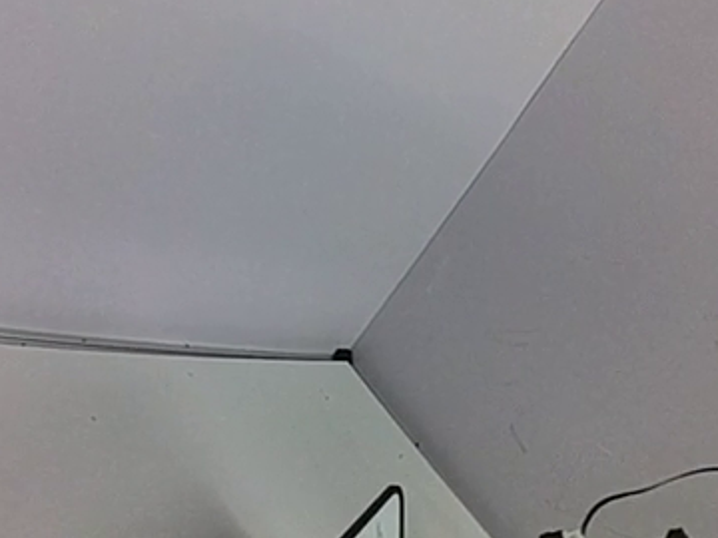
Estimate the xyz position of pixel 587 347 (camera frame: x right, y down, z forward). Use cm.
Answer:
(29.9, 10.5, 85.5)

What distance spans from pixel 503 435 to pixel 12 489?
640 mm

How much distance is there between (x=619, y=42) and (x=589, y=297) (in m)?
0.365

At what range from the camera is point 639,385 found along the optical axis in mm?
799

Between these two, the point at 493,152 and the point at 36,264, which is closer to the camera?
the point at 36,264

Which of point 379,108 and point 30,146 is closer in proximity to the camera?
point 30,146

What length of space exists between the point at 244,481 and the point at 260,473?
2.7 centimetres

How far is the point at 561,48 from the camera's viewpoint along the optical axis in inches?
36.21

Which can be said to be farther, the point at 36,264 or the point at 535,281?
the point at 535,281

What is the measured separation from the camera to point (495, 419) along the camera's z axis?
3.033 ft

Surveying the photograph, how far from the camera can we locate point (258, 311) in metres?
0.923

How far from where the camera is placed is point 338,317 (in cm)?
104.1

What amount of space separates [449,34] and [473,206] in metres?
0.295

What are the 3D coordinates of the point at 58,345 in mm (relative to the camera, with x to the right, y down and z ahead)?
(-337, 87, 711)

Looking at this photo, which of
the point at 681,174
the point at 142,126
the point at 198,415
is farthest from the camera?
the point at 681,174

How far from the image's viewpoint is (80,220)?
66.6 cm

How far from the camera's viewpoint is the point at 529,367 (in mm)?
906

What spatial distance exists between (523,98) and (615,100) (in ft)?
0.452

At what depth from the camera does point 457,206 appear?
102.0cm

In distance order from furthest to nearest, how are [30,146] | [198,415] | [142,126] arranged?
[198,415], [142,126], [30,146]

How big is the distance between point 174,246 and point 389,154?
0.987ft

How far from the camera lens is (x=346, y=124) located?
0.796 metres

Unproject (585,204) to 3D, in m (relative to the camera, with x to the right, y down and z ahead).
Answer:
(0.307, -0.087, 0.885)
